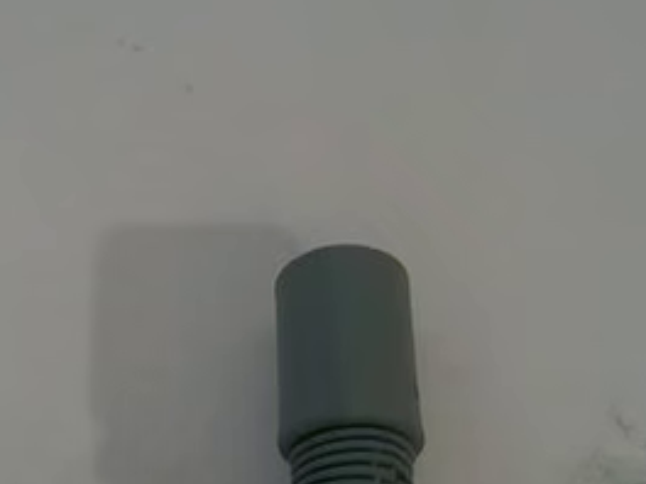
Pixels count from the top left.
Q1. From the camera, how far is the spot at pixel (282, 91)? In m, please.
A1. Roughly 0.254 m from the viewpoint.

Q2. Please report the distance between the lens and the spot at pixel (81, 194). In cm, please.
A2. Somewhere near 23.6 cm.

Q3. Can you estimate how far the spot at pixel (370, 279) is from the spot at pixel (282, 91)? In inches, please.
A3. About 3.1 in, straight-line.

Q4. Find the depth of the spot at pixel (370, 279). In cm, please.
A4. The camera is 19.4 cm from the spot at pixel (370, 279).

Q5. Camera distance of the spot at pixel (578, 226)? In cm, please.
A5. The spot at pixel (578, 226) sits about 24.0 cm away.

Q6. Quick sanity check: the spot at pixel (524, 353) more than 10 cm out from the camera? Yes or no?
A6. yes

